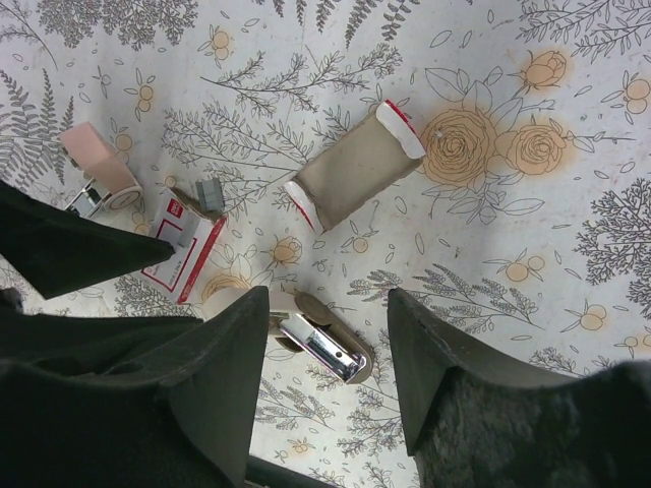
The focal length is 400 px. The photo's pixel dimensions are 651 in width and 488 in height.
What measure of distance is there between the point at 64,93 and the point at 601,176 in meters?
0.336

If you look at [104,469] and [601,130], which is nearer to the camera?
[104,469]

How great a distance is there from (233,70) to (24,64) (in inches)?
6.20

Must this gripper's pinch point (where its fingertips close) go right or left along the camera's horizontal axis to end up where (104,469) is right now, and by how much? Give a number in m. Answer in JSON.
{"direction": "left", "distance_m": 0.027}

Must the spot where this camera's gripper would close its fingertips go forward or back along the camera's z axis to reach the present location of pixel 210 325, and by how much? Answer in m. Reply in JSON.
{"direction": "back", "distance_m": 0.047}

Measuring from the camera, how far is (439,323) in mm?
105

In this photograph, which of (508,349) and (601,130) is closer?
(601,130)

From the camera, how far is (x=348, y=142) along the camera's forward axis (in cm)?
23.0

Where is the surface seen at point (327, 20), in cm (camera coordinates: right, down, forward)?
(-0.1, -12.8, 22.2)

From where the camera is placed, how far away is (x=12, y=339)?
5.58 inches

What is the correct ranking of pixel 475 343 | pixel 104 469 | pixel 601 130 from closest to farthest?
pixel 104 469 → pixel 475 343 → pixel 601 130

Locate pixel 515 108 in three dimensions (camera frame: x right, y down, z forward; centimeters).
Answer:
(9.8, -7.4, 20.8)

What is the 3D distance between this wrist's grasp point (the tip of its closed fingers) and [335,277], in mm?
97

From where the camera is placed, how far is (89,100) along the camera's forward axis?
26.6 centimetres

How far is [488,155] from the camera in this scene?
0.215m

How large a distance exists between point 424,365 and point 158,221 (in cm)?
21.2

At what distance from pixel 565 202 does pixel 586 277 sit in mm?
42

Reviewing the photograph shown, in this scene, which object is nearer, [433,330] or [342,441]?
[433,330]

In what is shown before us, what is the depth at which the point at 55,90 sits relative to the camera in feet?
0.888

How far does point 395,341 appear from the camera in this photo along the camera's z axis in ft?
0.437

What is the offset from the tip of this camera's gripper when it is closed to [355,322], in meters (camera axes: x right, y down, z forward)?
(0.017, 0.028, 0.099)

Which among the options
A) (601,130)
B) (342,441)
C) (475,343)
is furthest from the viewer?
(342,441)

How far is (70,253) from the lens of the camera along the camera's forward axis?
8.55 inches

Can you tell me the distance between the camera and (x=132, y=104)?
0.849 ft

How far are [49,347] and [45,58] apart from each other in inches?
8.71

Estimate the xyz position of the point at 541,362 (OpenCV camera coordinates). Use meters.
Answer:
(0.122, 0.065, 0.226)

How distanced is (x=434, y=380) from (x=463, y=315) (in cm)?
16.0
